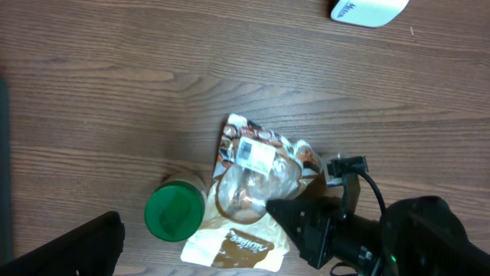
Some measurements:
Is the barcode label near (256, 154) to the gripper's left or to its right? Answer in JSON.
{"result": "right"}
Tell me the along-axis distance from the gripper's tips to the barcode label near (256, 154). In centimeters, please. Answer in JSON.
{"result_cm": 23.9}
